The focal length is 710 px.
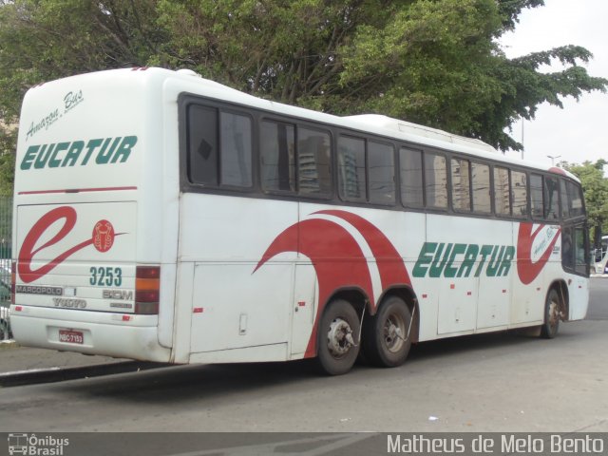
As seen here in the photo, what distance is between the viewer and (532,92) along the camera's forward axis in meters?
21.7

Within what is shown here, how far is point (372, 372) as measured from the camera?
10195mm

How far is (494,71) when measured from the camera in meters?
20.3

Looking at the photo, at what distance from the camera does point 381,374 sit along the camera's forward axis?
1005 cm

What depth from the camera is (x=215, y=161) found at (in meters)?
7.86

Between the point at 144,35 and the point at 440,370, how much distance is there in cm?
959

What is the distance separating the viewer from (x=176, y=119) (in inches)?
295

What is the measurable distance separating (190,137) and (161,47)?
8173 mm

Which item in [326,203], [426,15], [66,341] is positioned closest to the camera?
[66,341]

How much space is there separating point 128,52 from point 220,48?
8.65 ft

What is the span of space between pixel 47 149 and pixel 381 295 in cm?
496

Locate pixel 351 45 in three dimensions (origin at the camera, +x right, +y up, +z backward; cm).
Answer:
(98, 373, -1441)

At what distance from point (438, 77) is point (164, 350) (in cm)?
992

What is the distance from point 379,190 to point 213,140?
326 cm

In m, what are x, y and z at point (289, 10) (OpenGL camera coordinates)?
(-0.28, 4.11, -13.38)

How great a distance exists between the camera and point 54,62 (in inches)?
588

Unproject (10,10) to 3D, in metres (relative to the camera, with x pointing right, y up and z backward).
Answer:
(-5.84, 4.32, -14.07)

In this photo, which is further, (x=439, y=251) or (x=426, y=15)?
(x=426, y=15)

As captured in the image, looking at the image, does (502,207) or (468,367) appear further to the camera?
(502,207)

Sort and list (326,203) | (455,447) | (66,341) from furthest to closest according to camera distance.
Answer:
(326,203), (66,341), (455,447)

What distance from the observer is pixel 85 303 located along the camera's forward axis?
7.55m

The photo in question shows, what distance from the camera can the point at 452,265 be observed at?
1175cm

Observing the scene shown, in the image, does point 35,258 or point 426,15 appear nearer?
point 35,258
